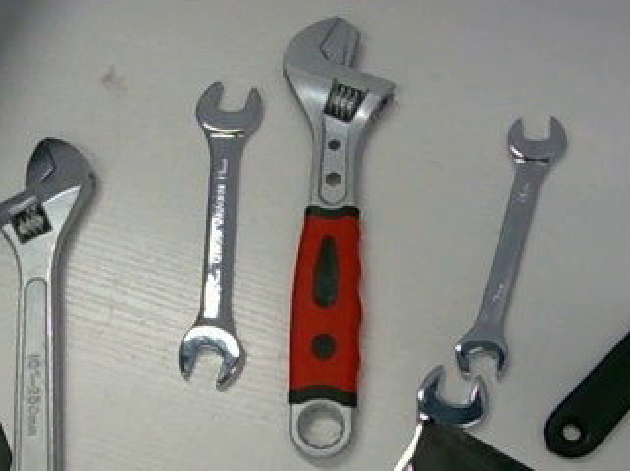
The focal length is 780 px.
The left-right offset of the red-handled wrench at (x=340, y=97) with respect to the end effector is 0.073 m right.
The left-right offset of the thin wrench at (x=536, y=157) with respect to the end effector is 0.172 m right.
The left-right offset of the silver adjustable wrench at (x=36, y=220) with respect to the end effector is 0.098 m left.
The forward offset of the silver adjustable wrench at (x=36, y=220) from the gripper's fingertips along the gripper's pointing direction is 0.255 m.
